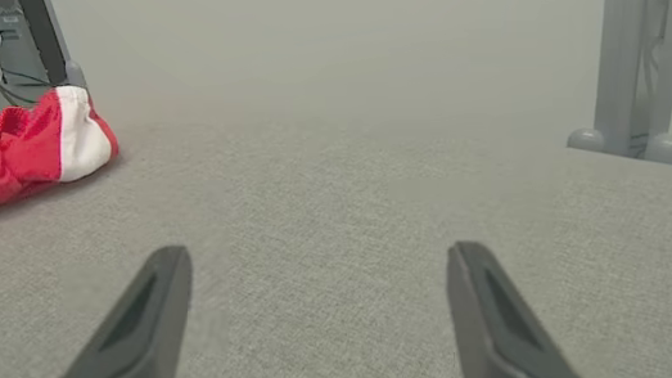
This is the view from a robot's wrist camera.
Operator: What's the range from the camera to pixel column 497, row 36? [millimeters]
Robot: It's about 691 mm away.
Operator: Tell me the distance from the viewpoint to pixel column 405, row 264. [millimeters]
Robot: Maybe 287 mm.
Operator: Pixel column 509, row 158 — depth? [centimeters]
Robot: 37.7 cm.
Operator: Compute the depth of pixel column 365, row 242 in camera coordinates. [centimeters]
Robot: Depth: 30.6 cm.
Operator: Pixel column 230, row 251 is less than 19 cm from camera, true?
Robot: No
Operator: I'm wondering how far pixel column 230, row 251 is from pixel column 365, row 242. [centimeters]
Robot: approx 6.7 cm
